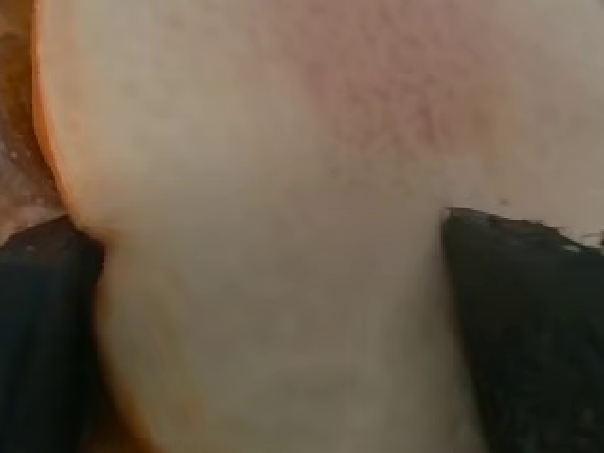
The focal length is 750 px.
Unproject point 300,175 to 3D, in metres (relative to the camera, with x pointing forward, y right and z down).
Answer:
(0.103, -0.001, -0.007)

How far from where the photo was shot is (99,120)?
0.307 ft

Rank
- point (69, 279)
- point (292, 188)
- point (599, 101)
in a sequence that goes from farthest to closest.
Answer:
point (599, 101)
point (292, 188)
point (69, 279)

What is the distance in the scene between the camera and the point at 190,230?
0.091 metres

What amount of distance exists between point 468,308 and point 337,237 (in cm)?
1.8

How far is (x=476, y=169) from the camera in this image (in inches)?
4.58

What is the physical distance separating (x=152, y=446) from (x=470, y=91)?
7.7 cm

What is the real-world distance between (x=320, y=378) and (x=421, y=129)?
0.147ft

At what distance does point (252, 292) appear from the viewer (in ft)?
0.297

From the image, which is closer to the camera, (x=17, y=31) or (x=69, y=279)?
(x=69, y=279)

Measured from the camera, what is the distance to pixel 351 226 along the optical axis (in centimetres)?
10.1

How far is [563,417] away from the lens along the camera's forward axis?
0.076m

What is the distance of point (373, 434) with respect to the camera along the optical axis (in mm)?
90

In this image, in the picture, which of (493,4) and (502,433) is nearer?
(502,433)

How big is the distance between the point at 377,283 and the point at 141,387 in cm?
3.4

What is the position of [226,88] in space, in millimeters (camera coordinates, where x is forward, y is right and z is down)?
(105, -11, -19)

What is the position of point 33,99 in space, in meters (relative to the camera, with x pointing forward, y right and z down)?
(0.094, -0.035, -0.017)

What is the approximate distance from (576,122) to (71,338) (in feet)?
0.307

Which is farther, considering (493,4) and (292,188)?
(493,4)

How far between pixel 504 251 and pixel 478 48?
54 millimetres

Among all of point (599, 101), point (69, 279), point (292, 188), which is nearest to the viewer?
point (69, 279)

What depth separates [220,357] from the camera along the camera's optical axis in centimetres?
8.5

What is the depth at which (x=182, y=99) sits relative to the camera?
10.0cm
